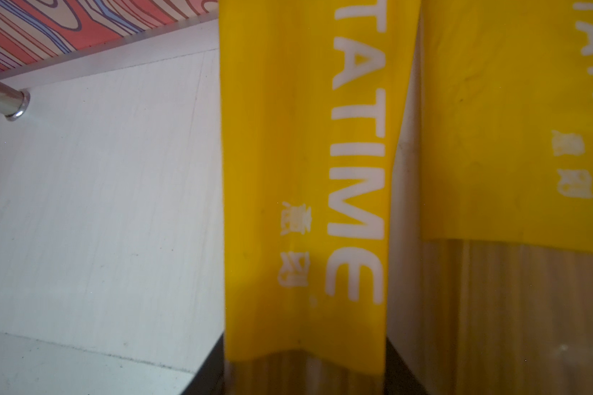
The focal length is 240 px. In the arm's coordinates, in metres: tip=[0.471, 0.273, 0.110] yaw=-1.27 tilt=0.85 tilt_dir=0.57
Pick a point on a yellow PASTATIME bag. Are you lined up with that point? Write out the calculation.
Yellow PASTATIME bag: at (539, 135)
Going straight down, the gripper lands at: (309, 308)
Gap right in the picture ≈ 0.093 m
Gap up in the picture ≈ 0.058 m
Picture right, in the arm's axes = (cos(yaw), sin(yaw)) = (cos(-1.27), sin(-1.27)) = (0.296, -0.955)
Picture up, in the arm's axes = (-sin(yaw), cos(yaw)) = (0.955, 0.296)
Move = gap right · picture right + gap up · picture up = 0.093 · (0.296, -0.955) + 0.058 · (0.955, 0.296) = (0.083, -0.072) m
Goal = tip + move = (0.471, 0.273) + (0.083, -0.072) = (0.554, 0.201) m
Distance to move = √(0.083² + (-0.072)²) = 0.110 m
Lined up (within 0.02 m)? 0.110 ≥ 0.02, so no
